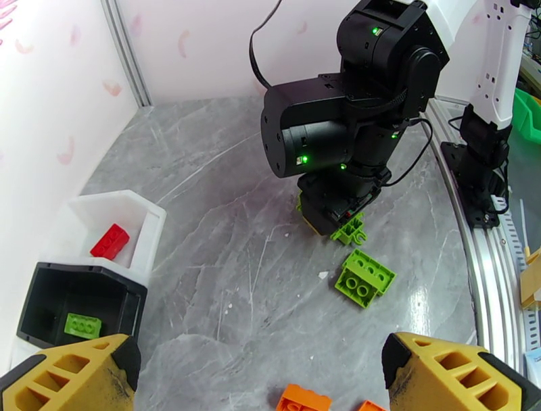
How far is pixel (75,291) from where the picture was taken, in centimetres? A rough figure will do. Its depth is about 34 cm.
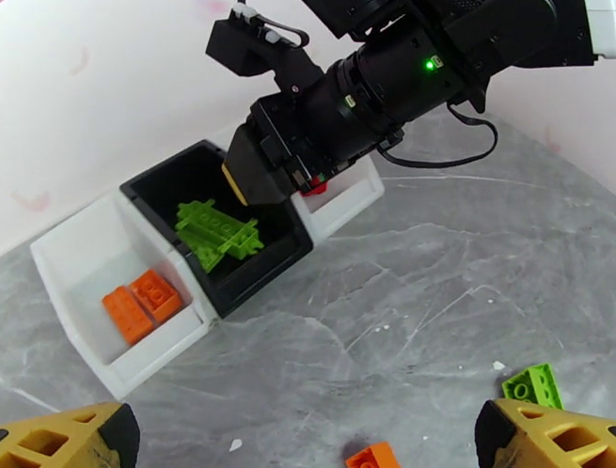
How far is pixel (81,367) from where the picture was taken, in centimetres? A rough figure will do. Its depth is about 32 cm.
